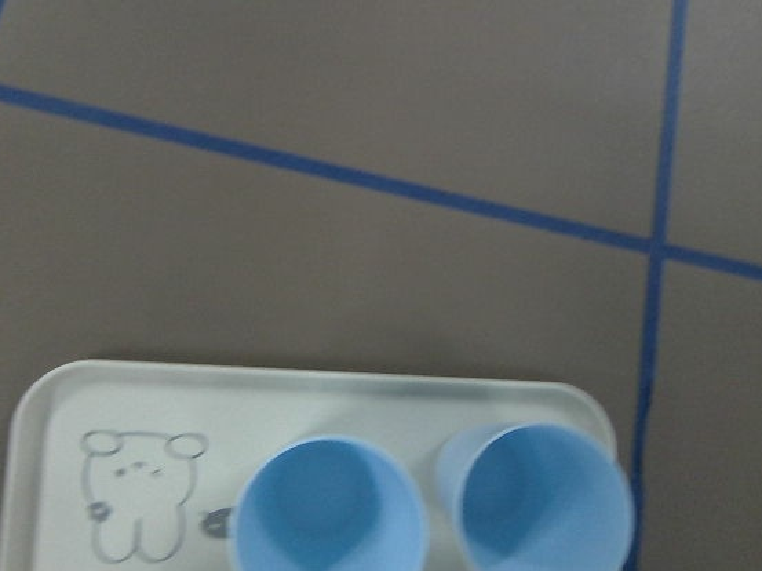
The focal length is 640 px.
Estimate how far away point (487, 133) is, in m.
0.360
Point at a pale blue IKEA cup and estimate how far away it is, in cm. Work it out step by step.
Pixel: (332, 508)
Edges: (237, 504), (422, 504)
Size in the image = 422 − 237 = 185 px
Physical size ≈ 8.7 cm
Distance = focal length × physical size / size in the image = 640 × 8.7 / 185 = 30.1 cm
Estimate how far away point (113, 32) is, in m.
0.327
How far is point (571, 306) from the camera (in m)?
0.360
